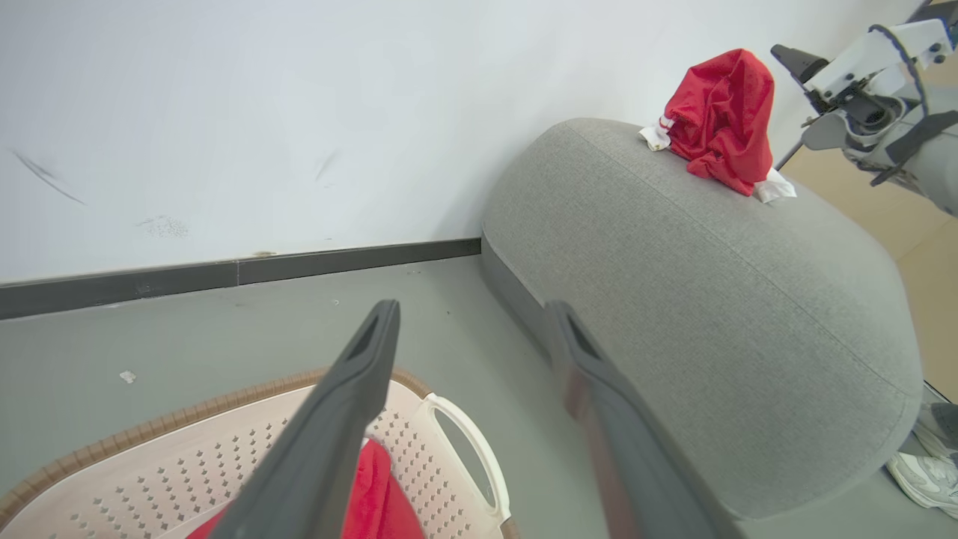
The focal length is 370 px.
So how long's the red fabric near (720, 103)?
Estimated 144 mm.
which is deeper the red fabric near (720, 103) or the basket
Farther: the red fabric
